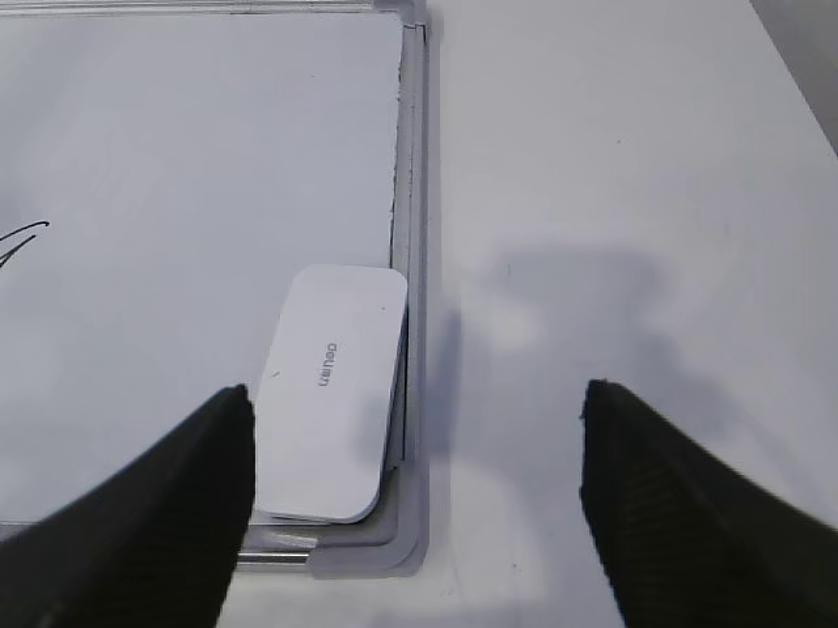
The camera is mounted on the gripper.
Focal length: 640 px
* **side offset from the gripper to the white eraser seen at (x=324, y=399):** 3.9 centimetres to the left
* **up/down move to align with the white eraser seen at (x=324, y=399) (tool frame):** 9.4 centimetres down
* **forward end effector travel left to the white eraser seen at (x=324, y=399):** 14.8 centimetres
